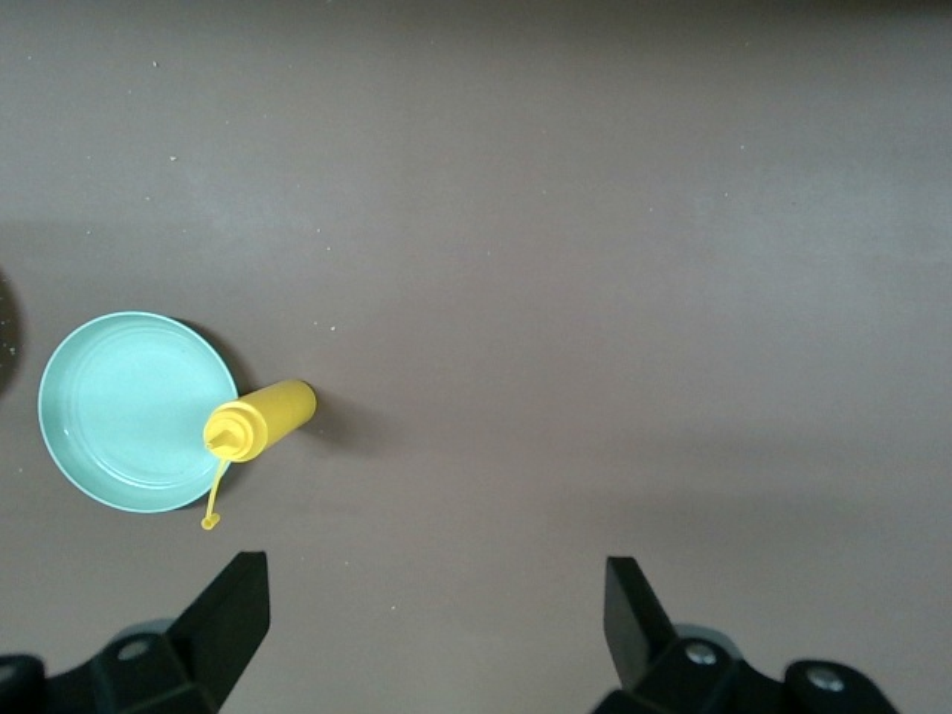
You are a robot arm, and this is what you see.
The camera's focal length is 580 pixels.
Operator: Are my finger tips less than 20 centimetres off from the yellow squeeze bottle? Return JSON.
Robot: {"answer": false}
